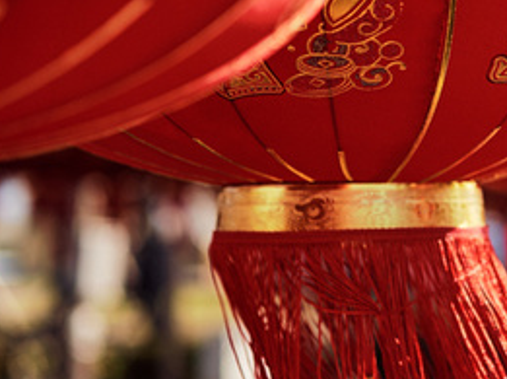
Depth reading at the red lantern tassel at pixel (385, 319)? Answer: 98.7 centimeters
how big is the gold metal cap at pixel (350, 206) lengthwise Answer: 13.7 centimeters
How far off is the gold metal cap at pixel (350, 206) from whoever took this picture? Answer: 99.4 centimeters
